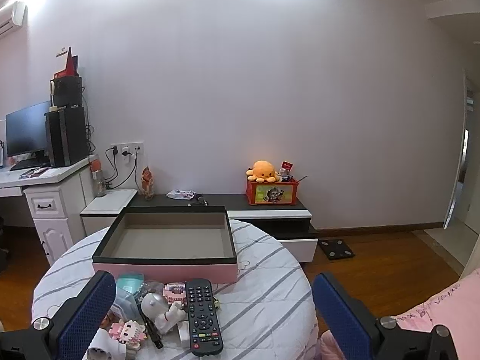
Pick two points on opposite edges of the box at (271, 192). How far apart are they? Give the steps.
Real size: about 34.2 cm
Edge pixels: (246, 192), (296, 192)
Size in pixels = 296 - 246 = 50 px
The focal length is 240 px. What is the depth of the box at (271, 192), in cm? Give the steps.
Distance = focal length * real size / size in pixels = 240 * 34.2 / 50 = 164.2 cm
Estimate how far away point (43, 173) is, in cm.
115.2
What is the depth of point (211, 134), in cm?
155.7
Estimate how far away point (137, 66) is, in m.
1.339
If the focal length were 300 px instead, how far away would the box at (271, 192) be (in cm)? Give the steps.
Distance = focal length * real size / size in pixels = 300 * 34.2 / 50 = 205.2 cm
